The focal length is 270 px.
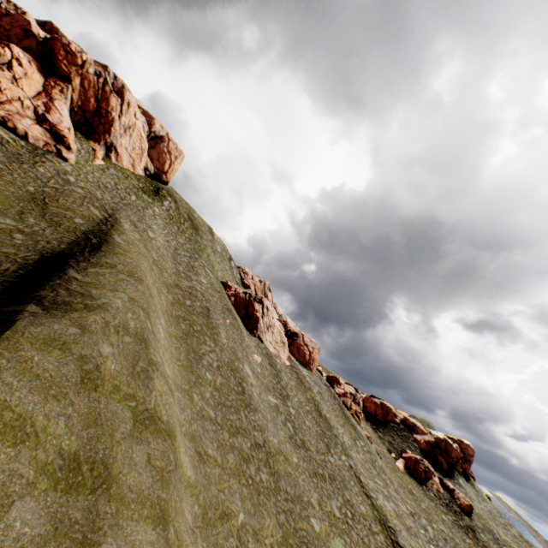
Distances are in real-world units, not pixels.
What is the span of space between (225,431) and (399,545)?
74.1 feet

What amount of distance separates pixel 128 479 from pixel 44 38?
50032 mm

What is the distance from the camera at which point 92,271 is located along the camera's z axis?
18688mm

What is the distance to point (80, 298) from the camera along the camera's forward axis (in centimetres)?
1548

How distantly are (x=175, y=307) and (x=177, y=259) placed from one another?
1270cm

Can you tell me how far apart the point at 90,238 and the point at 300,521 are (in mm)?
28759

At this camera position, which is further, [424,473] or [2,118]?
[424,473]

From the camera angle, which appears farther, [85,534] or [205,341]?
[205,341]

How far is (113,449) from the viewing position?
11.2 m

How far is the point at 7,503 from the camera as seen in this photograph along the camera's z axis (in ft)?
25.4

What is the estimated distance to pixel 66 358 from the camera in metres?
11.6

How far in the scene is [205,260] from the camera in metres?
50.0

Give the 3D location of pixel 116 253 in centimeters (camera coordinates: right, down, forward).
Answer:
(-1318, -169, 2298)

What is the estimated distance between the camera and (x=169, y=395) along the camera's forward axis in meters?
16.6

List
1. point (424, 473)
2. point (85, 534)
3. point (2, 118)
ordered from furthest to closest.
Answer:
point (424, 473) > point (2, 118) > point (85, 534)

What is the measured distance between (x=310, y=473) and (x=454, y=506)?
1560 inches

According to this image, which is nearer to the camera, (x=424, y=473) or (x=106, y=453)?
(x=106, y=453)

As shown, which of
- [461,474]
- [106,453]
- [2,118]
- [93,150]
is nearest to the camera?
[106,453]

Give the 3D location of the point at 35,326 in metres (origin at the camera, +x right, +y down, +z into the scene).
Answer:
(-10.27, 2.27, 11.80)

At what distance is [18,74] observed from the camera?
30.5 m

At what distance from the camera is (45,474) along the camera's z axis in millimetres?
8945

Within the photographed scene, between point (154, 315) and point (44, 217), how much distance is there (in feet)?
43.4

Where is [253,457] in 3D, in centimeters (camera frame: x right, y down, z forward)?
(-166, 1514, 2259)
